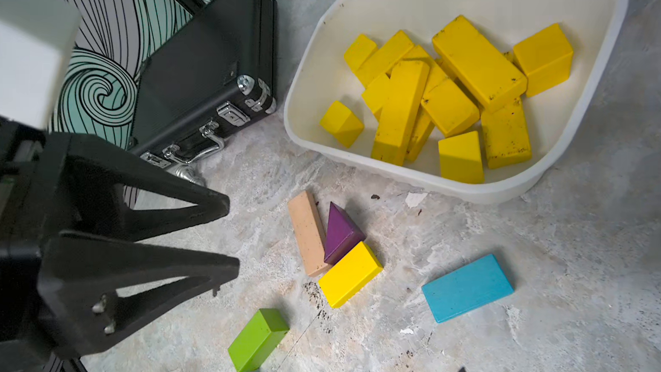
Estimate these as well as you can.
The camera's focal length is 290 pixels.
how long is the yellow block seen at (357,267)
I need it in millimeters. It's 61 millimetres long.
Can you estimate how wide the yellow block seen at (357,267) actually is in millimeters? Roughly 32 millimetres.
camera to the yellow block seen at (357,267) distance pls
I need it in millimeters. The camera is 272 millimetres from the yellow block seen at (357,267).
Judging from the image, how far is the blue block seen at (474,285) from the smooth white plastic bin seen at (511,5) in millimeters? 209 millimetres
